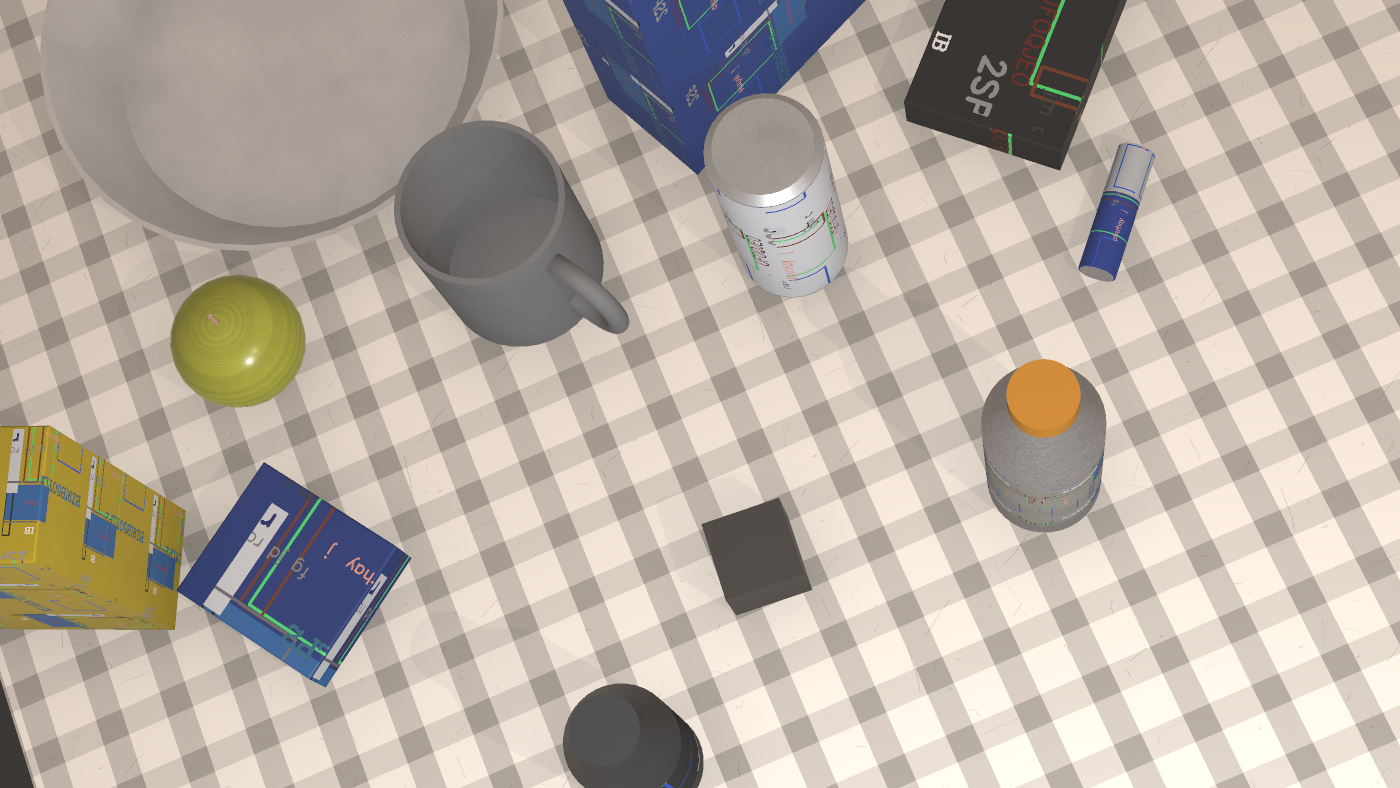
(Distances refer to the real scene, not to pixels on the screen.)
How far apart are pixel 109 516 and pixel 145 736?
0.127 meters

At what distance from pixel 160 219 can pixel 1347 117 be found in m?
0.580

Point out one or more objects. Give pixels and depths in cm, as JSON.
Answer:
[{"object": "can", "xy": [777, 193], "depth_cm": 99.2}, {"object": "bottle", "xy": [630, 741], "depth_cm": 95.3}]

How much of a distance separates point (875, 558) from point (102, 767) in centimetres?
38.4

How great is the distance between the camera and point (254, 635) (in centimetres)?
108.4

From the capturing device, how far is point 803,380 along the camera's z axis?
110.8 centimetres

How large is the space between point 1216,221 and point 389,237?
0.407 m

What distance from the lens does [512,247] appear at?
114.4 cm

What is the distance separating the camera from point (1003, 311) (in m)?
1.103

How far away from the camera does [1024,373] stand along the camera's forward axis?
3.099ft

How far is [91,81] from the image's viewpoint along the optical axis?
1.184 metres

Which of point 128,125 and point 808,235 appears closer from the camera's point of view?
point 808,235

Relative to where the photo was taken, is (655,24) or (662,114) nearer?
(655,24)

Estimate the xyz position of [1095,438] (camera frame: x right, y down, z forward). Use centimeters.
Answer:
(16.7, 1.9, 97.1)

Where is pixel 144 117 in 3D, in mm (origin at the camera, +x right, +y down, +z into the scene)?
(-288, -143, 1193)

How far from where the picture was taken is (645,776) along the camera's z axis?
0.976 metres

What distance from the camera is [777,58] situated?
3.673 ft
